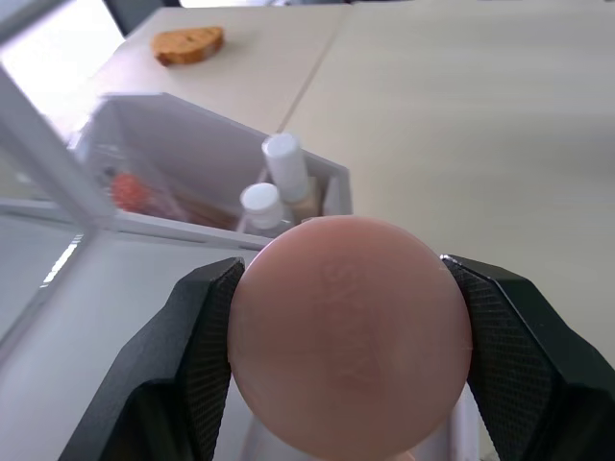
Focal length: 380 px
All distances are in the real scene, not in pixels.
straight-line distance pixel <80, 186> to pixel <217, 31> = 517 mm.
straight-line distance pixel <285, 177> to pixel <108, 182> = 136 mm.
straight-line distance pixel <263, 323> to pixel <38, 226> = 192 mm.
more distant: pixel <217, 31> or pixel <80, 186> = Pixel <217, 31>.
